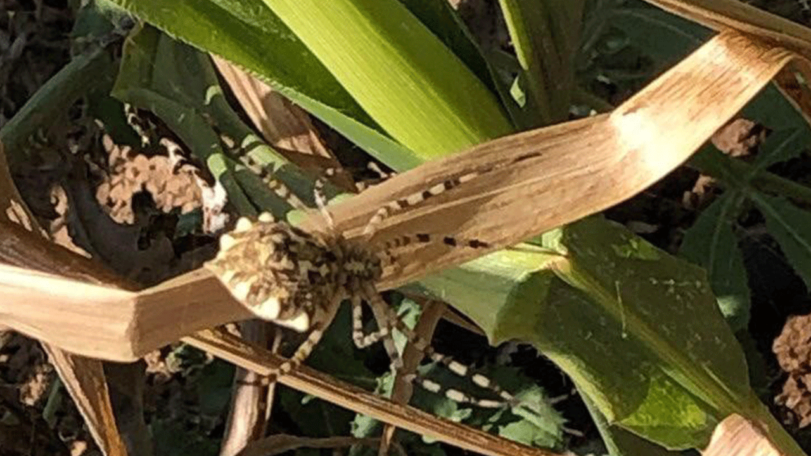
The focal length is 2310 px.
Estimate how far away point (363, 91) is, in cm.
23.4
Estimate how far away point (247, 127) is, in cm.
28.1
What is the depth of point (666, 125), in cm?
21.3
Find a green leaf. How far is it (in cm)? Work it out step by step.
Position in the image: (616, 327)
Edges: (481, 259), (749, 403)
Span in pixels = sqrt((749 - 481)^2 + (403 - 259)^2) = 304 px
Actual span ≈ 3.3 cm
Depth = focal length * actual span / span in pixels = 2310 * 3.3 / 304 = 25.1 cm
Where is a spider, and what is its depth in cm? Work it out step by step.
Position in the image: (330, 279)
Edges: (223, 235), (515, 398)
Span in pixels = sqrt((515 - 223)^2 + (398 - 235)^2) = 334 px
Actual span ≈ 3.2 cm
Depth = focal length * actual span / span in pixels = 2310 * 3.2 / 334 = 22.1 cm
